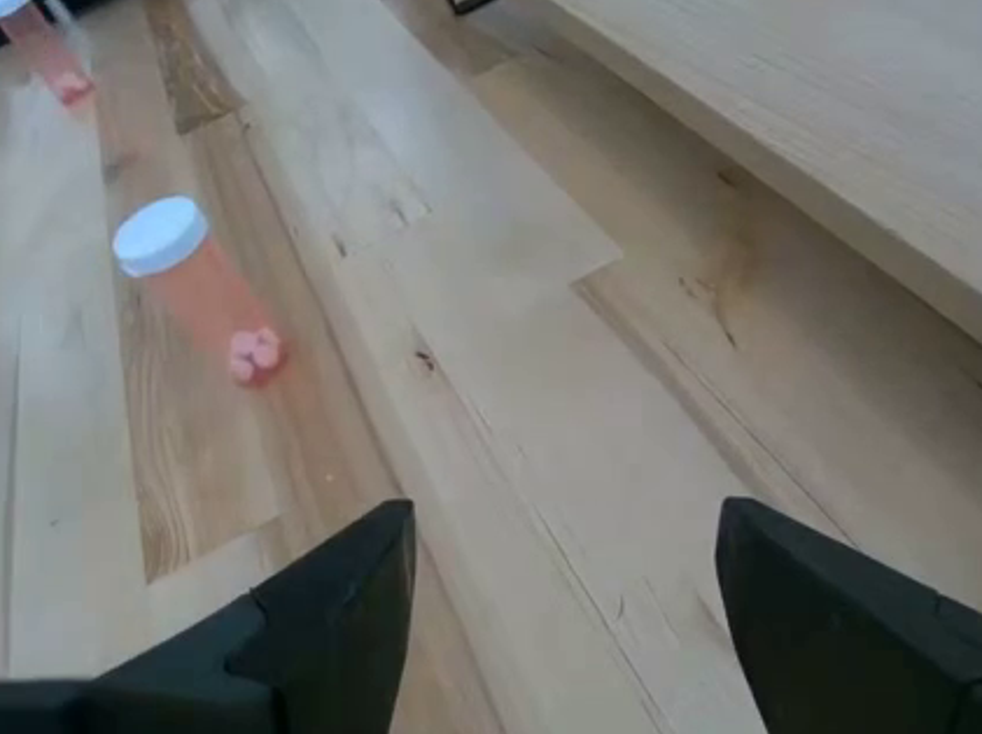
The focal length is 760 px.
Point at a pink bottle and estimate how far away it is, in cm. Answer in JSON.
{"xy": [169, 255], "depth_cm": 21.6}
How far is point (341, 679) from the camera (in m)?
0.073
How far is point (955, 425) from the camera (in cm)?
18.1
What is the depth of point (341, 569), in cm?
8.0
